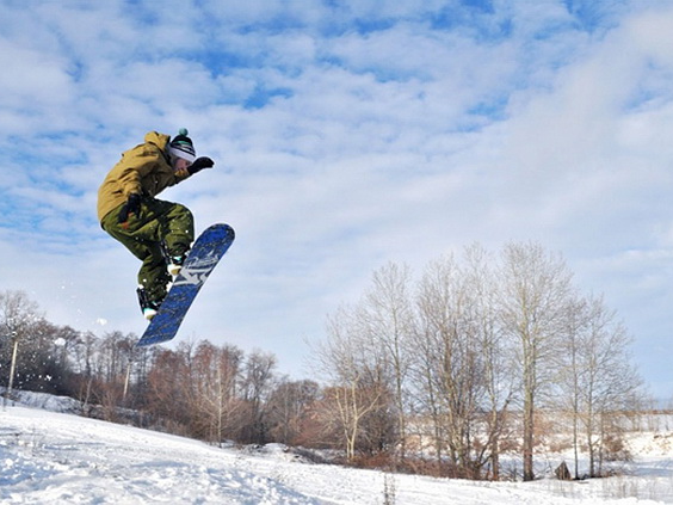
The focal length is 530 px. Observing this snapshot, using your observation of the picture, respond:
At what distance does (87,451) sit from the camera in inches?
463

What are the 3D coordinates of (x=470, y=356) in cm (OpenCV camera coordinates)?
(668, 517, 2628)

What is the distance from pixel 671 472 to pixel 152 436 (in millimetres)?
24391

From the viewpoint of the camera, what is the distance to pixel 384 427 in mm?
28061

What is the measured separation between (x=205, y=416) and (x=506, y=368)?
21.8m

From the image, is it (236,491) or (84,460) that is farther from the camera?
(84,460)

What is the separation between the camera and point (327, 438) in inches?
1159

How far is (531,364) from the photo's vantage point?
25.8 meters

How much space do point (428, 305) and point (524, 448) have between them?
26.4 feet

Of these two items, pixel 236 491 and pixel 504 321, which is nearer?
pixel 236 491

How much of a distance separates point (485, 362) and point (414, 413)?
14.8 ft

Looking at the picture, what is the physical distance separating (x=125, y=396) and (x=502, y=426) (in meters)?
37.2

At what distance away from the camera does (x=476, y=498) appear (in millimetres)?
13431

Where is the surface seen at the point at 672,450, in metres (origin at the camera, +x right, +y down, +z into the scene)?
(22.79, 13.45, 35.98)

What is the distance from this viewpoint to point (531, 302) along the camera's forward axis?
26.8 meters

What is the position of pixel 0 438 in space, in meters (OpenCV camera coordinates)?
(-7.65, 4.24, 11.90)

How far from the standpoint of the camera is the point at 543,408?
83.3 ft

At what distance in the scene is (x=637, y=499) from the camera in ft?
48.5

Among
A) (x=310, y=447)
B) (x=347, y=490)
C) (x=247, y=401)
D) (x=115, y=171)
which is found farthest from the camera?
(x=247, y=401)

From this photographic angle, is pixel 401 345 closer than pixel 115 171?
No

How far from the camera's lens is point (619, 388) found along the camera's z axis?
88.4ft

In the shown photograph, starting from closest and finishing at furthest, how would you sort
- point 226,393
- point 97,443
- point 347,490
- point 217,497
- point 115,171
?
point 115,171
point 217,497
point 347,490
point 97,443
point 226,393

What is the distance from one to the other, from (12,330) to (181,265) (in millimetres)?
34509
